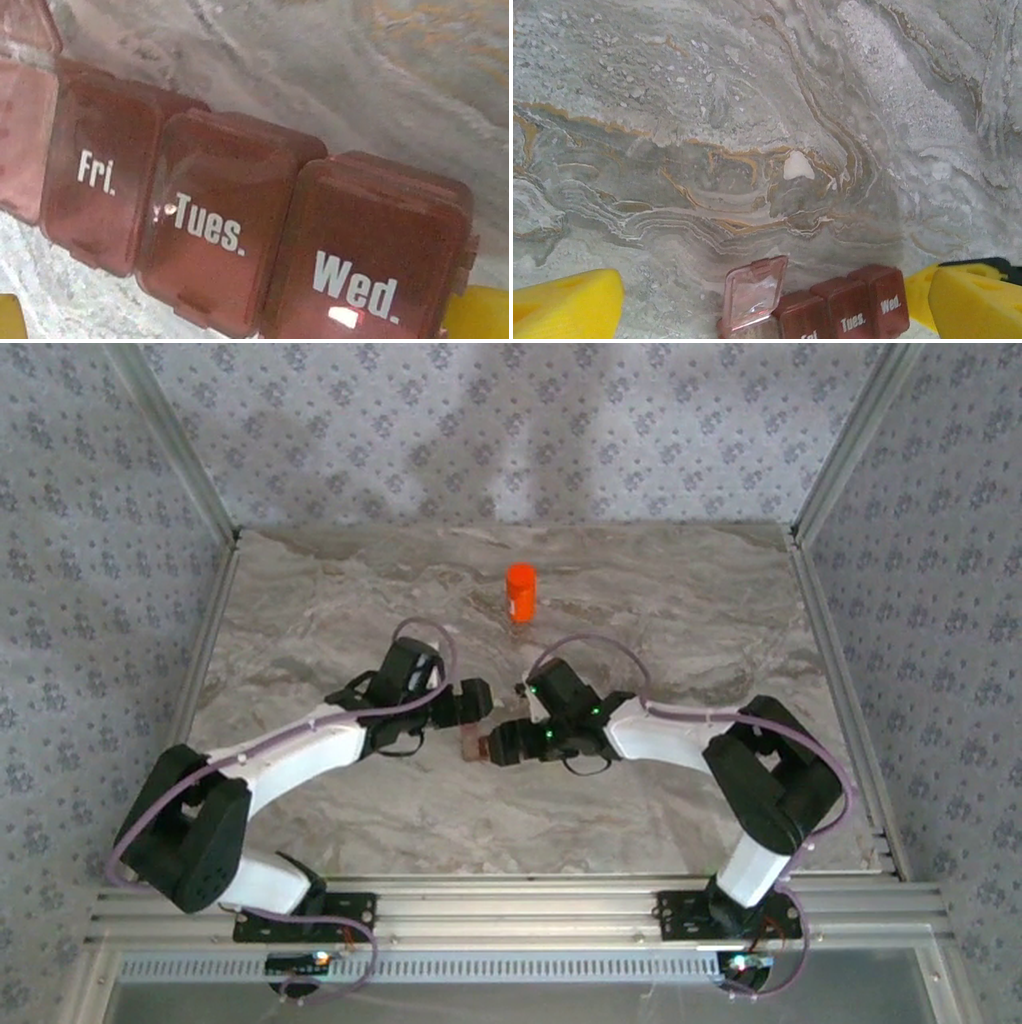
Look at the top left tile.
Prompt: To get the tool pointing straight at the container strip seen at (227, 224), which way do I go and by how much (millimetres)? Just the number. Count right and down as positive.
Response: -1, -13

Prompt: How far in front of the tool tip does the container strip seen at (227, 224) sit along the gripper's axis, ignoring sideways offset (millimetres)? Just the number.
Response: 9

